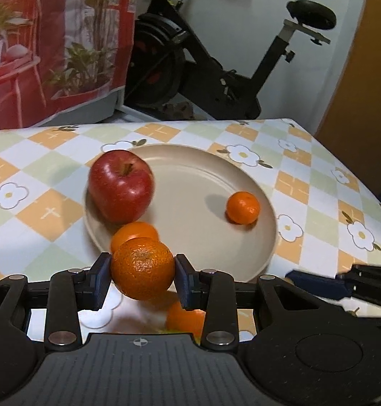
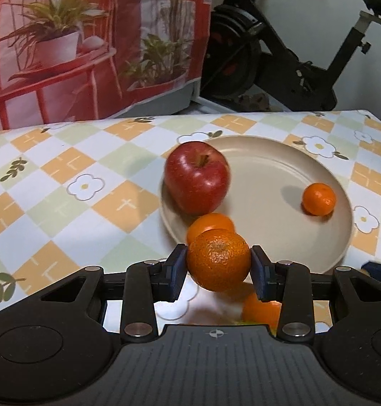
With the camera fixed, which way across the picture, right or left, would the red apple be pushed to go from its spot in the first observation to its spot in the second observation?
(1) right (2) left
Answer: 1
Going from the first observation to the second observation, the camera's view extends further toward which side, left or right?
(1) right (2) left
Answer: 2
